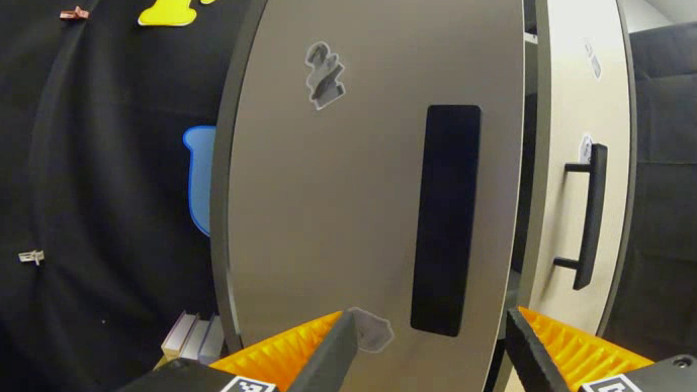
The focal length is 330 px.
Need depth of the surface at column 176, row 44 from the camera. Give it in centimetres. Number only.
66.4
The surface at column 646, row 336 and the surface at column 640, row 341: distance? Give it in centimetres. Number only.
3.5
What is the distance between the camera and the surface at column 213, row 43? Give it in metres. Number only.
0.695
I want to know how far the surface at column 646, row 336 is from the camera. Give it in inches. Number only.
27.1
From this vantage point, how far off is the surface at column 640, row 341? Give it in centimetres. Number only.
70.6
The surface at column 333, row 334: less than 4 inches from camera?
No.
